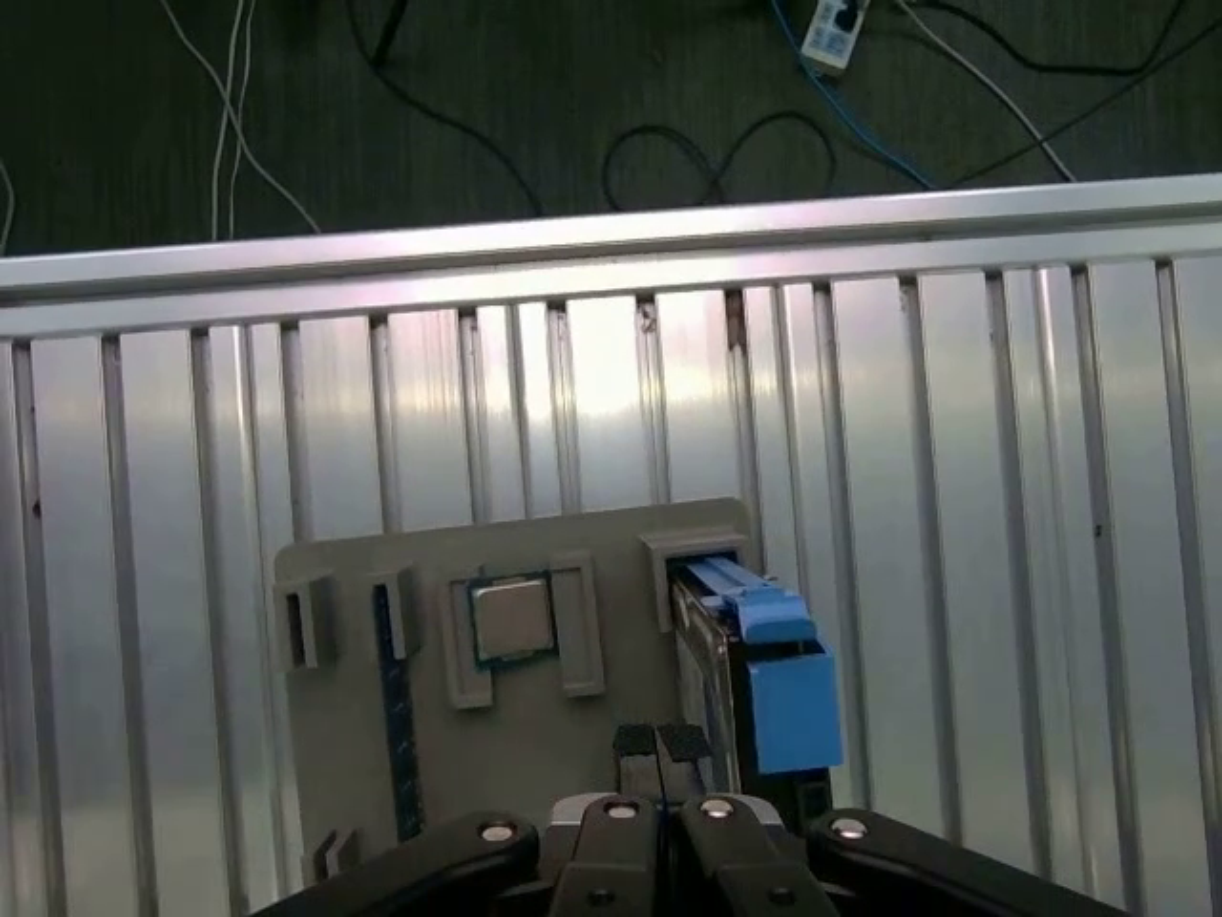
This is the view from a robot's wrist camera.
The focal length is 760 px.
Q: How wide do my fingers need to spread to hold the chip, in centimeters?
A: Around 3.2 cm.
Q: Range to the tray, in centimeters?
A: Around 32.6 cm.
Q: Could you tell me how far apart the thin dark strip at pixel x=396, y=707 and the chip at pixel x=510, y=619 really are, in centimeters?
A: Around 5.8 cm.
